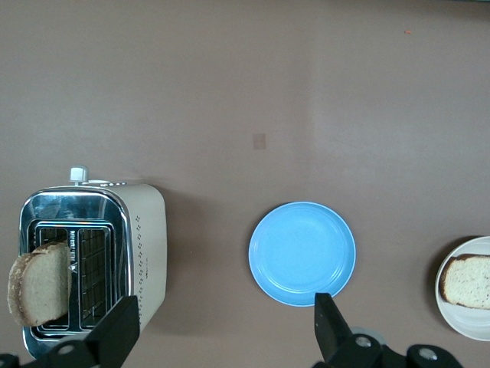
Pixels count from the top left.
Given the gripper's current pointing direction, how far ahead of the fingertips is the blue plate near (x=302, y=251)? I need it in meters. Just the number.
0.398
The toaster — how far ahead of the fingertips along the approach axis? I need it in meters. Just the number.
0.230
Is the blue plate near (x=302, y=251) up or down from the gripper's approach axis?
down
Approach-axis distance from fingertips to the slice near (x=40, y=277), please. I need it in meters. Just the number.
0.207
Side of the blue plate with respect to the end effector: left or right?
right
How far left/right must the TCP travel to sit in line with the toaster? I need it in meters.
left by 0.172
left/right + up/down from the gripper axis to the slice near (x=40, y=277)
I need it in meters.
left by 0.256 and down by 0.073
